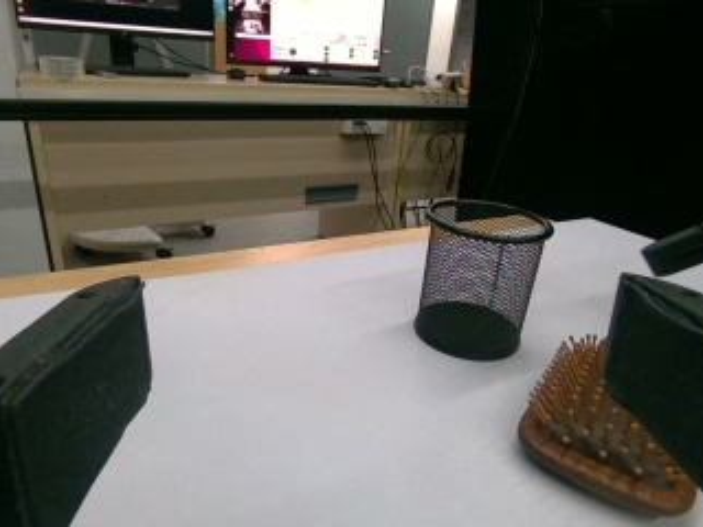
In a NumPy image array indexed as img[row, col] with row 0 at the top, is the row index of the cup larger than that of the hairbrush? no
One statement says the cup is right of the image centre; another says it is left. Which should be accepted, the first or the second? the first
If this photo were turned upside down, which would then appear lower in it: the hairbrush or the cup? the cup
